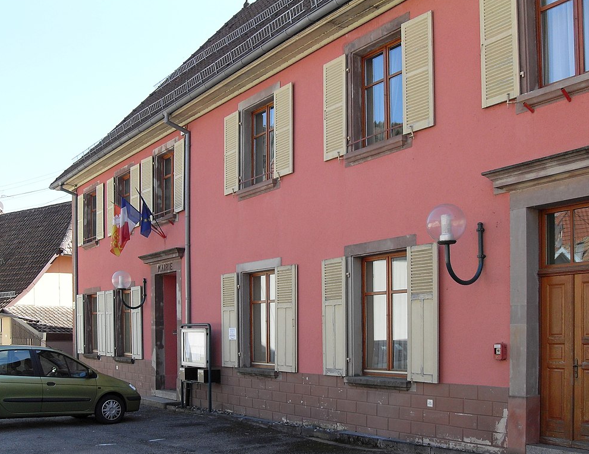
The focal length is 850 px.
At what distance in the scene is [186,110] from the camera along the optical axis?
1666cm

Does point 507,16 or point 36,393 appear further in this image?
point 36,393

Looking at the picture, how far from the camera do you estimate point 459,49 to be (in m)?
10.0

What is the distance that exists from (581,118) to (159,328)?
1213 cm

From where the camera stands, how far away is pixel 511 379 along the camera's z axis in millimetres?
9012

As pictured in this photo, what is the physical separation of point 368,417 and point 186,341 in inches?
230

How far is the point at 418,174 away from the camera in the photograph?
10.6 metres

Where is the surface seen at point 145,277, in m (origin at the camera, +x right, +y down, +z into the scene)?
(-3.37, 1.15, 19.19)

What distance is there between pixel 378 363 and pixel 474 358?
6.85 feet

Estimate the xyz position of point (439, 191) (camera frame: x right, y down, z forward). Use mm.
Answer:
(1764, -437, 10295)

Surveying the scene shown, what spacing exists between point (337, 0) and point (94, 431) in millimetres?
7707

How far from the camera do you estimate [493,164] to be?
9484 mm

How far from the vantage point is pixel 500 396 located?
921cm

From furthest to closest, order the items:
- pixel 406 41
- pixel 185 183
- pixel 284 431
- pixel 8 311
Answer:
pixel 8 311, pixel 185 183, pixel 284 431, pixel 406 41

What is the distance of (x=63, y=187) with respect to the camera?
2457 centimetres

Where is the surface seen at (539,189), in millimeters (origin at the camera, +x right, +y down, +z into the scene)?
(2560, -387, 8830)

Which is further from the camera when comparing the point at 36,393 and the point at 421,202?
the point at 36,393

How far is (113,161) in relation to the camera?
21.3 metres

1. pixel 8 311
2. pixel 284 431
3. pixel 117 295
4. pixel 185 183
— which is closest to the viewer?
pixel 284 431

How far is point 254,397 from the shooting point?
46.7ft

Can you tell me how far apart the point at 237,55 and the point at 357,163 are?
4.31 m

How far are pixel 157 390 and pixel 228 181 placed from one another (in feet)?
18.6

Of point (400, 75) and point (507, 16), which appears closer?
point (507, 16)
